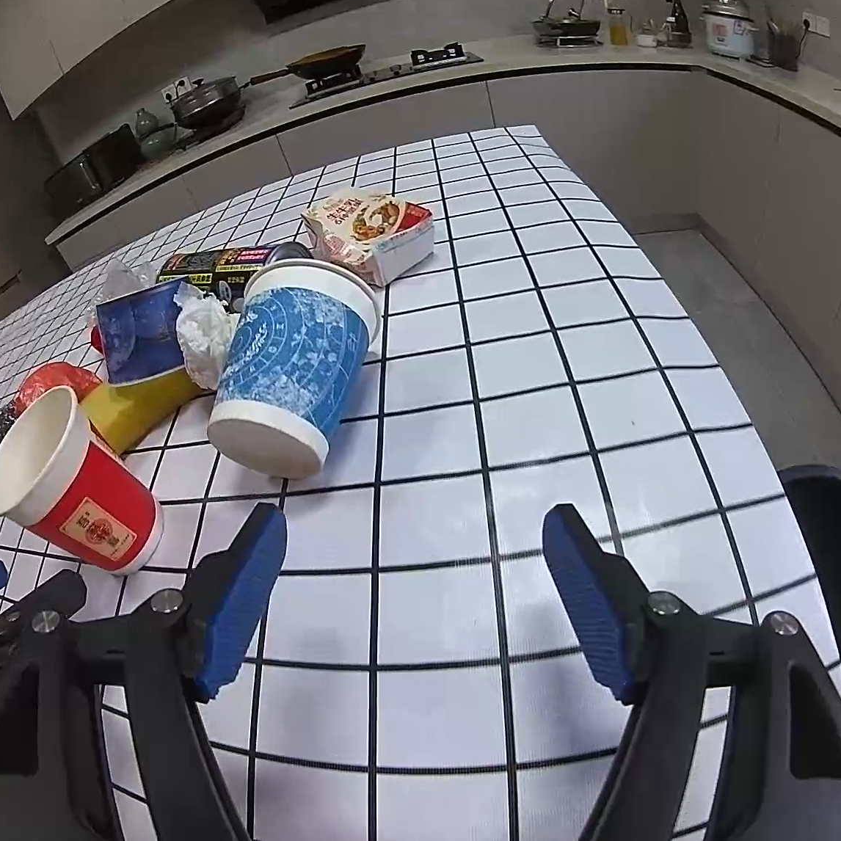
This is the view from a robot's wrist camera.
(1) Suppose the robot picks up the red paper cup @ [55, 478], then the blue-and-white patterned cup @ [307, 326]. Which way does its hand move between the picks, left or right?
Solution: right
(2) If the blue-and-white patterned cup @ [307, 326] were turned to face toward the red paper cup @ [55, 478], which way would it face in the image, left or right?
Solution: left
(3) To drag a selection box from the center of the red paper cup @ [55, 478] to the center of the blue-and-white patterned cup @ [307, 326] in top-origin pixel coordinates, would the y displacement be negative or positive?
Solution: negative
